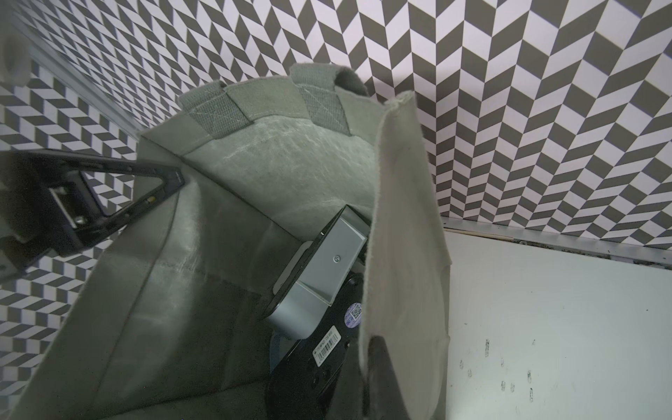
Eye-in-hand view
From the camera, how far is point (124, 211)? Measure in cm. 20.2
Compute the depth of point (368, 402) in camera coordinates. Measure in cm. 7.0
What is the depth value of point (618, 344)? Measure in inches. 11.8
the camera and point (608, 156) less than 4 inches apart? no
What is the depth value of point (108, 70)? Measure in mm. 455
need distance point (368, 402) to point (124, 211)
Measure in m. 0.246
